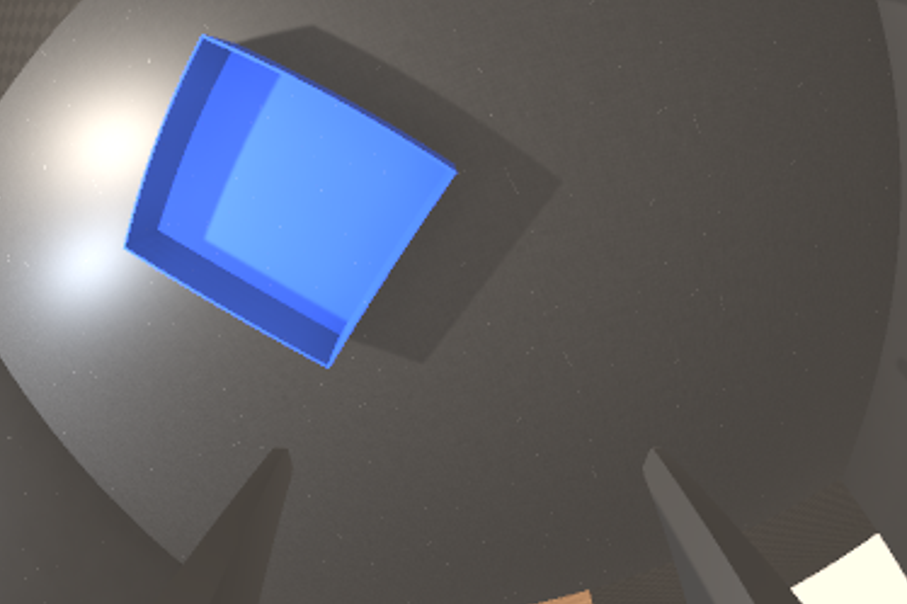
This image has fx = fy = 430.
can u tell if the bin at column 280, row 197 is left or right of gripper Left
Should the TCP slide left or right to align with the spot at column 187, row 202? Left
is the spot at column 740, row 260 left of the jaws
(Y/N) N
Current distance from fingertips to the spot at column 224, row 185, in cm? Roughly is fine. 36 centimetres
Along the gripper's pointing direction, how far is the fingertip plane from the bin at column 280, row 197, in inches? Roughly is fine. 11 inches
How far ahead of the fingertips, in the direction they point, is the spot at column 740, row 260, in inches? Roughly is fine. 12 inches
